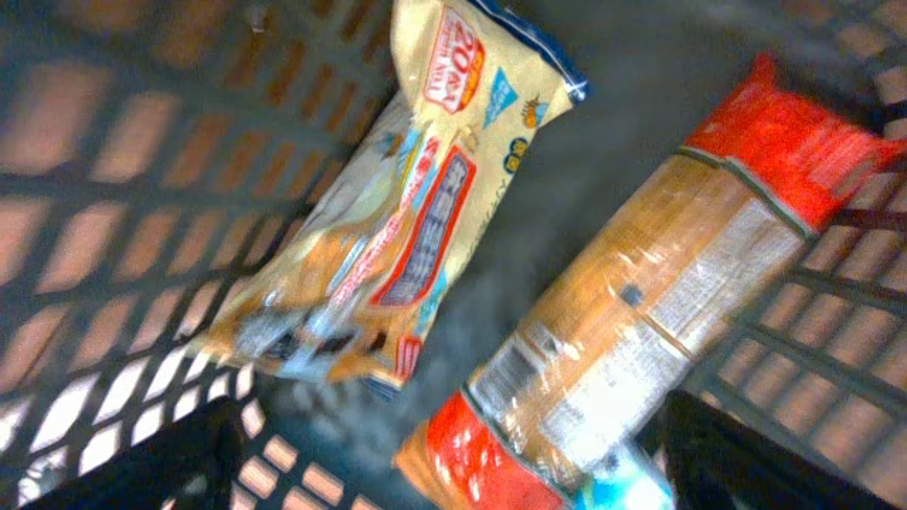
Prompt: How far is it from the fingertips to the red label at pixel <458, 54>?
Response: about 6.2 inches

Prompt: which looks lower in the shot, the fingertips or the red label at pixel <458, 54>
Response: the fingertips

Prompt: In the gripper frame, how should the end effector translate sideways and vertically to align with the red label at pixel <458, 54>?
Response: 0.1 inches right, 2.5 inches up

